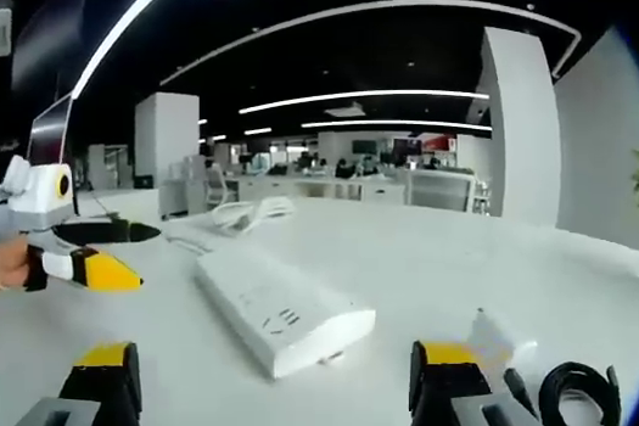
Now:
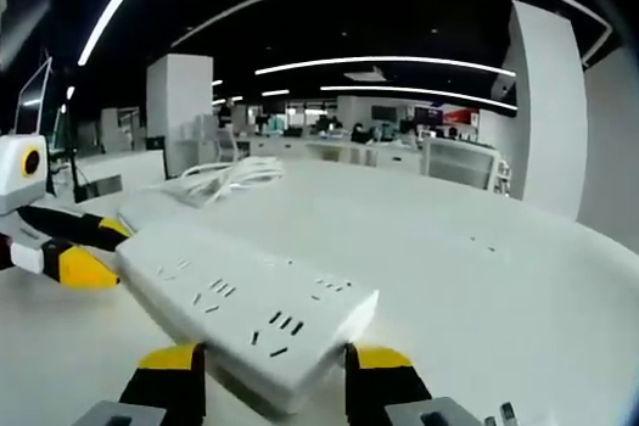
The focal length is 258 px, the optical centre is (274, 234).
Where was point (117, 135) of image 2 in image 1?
[103, 173]
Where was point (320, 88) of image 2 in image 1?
[301, 125]
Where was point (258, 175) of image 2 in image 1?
[275, 212]
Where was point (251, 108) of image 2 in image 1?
[233, 147]
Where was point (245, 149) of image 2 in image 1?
[234, 188]
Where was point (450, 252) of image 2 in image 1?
[435, 258]
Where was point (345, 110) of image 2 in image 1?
[326, 146]
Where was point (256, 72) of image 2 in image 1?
[240, 111]
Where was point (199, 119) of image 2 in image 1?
[187, 158]
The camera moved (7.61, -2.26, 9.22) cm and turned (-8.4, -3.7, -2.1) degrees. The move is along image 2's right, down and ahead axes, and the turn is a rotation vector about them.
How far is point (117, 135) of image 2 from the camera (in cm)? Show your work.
In image 1: (103, 173)
Lens distortion: too large to triangulate
Depth ≈ 444.7 cm
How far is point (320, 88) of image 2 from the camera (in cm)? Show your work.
In image 1: (301, 125)
Lens distortion: too large to triangulate
Depth ≈ 478.0 cm
